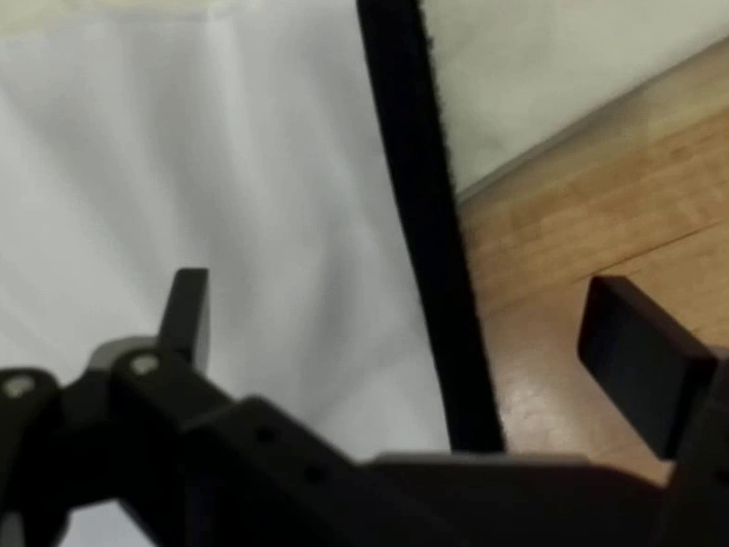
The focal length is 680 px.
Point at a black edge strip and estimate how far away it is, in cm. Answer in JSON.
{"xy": [425, 196], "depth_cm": 17.9}
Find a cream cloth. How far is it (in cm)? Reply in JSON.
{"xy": [564, 10], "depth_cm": 17.3}
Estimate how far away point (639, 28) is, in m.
0.169
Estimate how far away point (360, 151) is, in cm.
18.8
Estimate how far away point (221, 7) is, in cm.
19.0
